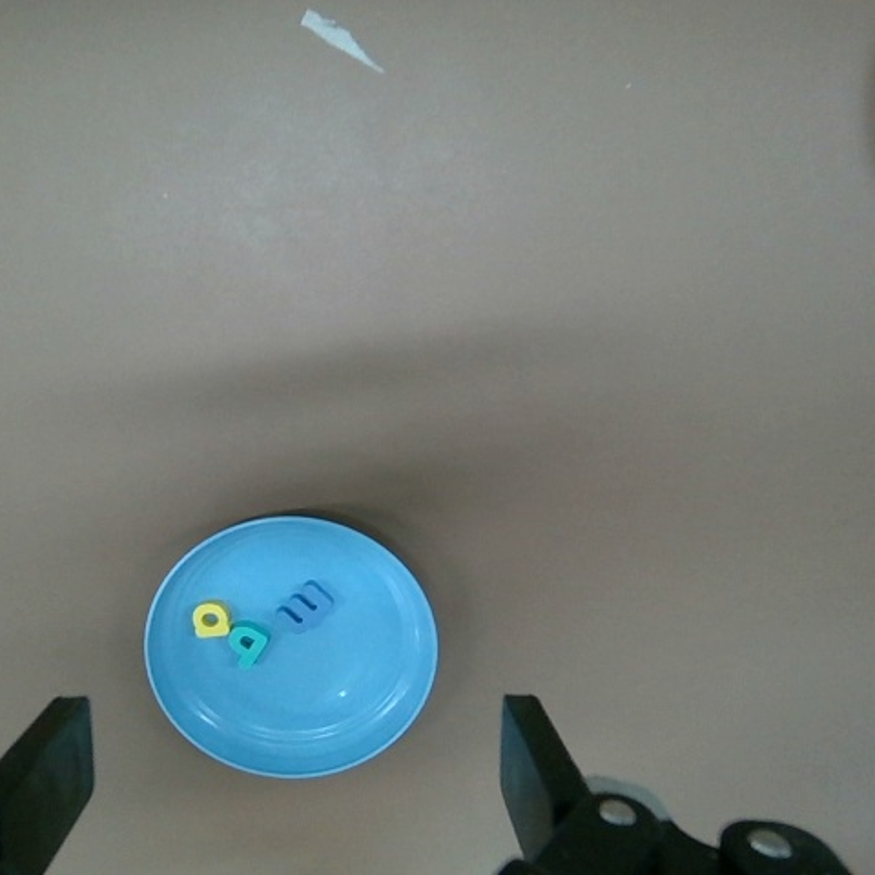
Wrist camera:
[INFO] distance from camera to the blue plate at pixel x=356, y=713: 0.504 m.
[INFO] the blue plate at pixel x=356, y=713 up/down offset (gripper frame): 0.159 m down.
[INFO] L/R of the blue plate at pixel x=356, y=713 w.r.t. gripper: Right.
